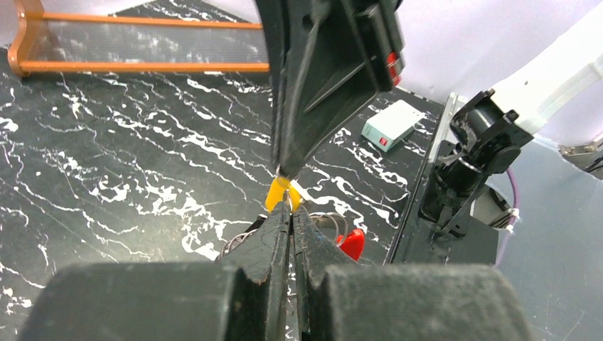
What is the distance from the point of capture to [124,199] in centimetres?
36.6

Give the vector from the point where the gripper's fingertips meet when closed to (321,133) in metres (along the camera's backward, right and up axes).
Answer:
(-0.036, 0.018, 0.042)

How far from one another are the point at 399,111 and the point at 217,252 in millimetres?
396

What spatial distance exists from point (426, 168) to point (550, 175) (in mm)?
263

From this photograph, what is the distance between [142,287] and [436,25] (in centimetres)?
72.9

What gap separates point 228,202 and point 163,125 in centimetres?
17.2

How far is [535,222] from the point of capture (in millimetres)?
478

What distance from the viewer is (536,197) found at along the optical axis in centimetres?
51.8

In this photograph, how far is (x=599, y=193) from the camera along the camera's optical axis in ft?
1.832

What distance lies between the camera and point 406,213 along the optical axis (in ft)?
1.437

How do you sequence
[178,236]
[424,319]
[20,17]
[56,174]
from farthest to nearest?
[20,17] → [56,174] → [178,236] → [424,319]

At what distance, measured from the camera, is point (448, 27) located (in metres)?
0.610

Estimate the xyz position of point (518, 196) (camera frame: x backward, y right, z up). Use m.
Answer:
(-0.511, 0.375, -0.039)

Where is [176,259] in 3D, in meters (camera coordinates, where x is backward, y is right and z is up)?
(-0.332, -0.129, -0.093)

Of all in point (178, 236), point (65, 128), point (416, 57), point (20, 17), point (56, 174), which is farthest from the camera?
point (416, 57)

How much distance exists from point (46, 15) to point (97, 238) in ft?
1.577

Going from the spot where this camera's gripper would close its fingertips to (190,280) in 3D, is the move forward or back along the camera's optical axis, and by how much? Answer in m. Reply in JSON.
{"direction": "back", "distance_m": 0.117}

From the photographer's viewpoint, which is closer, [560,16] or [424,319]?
[424,319]

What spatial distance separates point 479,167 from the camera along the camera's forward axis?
16.46 inches

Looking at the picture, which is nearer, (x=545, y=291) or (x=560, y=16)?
(x=545, y=291)

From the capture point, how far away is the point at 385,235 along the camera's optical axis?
0.405 metres

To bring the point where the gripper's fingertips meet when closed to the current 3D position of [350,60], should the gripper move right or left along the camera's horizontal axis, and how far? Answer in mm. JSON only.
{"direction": "right", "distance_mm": 35}

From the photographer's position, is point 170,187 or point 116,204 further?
point 170,187

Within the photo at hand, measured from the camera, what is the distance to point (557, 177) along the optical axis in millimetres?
568

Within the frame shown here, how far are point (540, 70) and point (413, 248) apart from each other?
260 millimetres

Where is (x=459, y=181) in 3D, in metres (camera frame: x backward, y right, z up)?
(-0.450, 0.240, -0.012)

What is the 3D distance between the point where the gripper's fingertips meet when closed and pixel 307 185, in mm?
288
